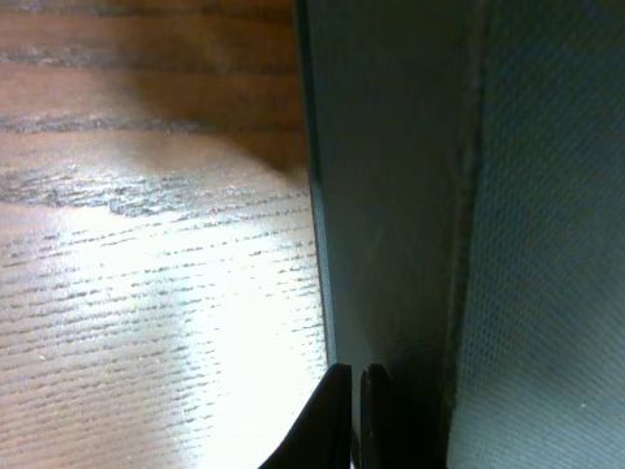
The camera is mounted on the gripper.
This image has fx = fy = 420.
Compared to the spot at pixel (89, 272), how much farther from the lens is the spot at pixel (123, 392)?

2.1 cm behind.

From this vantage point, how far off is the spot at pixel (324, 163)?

11.3 cm.

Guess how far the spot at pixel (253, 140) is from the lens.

Close to 11.3 cm.

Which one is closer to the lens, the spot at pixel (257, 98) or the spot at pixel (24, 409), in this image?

The spot at pixel (257, 98) is the nearer one.

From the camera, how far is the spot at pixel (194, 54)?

It's about 10.1 cm away.

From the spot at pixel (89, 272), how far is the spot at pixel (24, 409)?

roughly 5.2 cm

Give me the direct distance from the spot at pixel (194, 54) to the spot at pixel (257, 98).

About 1.7 cm, straight-line.

